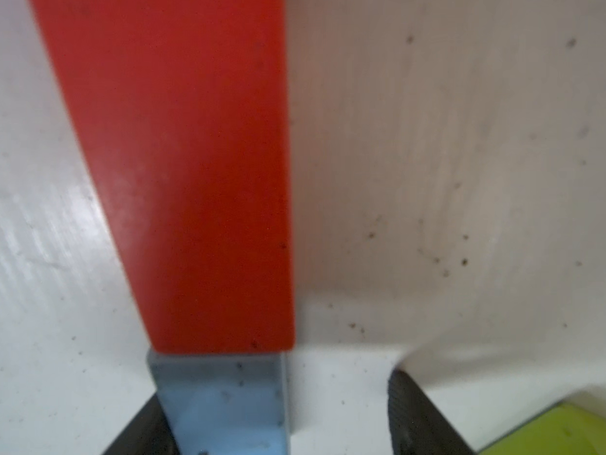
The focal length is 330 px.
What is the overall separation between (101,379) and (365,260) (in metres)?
0.082

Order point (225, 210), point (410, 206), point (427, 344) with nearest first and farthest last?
point (225, 210)
point (410, 206)
point (427, 344)

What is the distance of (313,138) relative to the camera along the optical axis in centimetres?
6.4

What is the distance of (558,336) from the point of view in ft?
0.327

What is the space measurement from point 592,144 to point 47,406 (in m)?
0.154

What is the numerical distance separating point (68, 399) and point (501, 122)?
0.433 ft

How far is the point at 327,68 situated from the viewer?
57 mm

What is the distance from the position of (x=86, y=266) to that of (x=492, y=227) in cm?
9.4

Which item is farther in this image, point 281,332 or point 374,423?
point 374,423

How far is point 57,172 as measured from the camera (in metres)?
0.061

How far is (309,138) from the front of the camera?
2.51 inches

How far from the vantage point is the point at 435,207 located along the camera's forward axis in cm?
7.4

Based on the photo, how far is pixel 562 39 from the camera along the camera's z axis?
0.190 feet

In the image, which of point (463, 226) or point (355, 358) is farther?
point (355, 358)

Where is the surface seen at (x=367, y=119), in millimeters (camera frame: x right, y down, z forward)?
(12, -19, 63)

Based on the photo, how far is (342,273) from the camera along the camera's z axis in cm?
8.2

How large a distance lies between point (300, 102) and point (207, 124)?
2.1 cm

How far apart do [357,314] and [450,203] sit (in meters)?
0.035

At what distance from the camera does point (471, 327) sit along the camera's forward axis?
9.5 centimetres

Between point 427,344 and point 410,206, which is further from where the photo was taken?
point 427,344

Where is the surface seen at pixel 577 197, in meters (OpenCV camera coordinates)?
(0.059, -0.006, 0.075)

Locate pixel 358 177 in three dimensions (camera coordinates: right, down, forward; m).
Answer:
(0.012, -0.010, 0.069)

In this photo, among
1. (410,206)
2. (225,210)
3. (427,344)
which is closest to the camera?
(225,210)
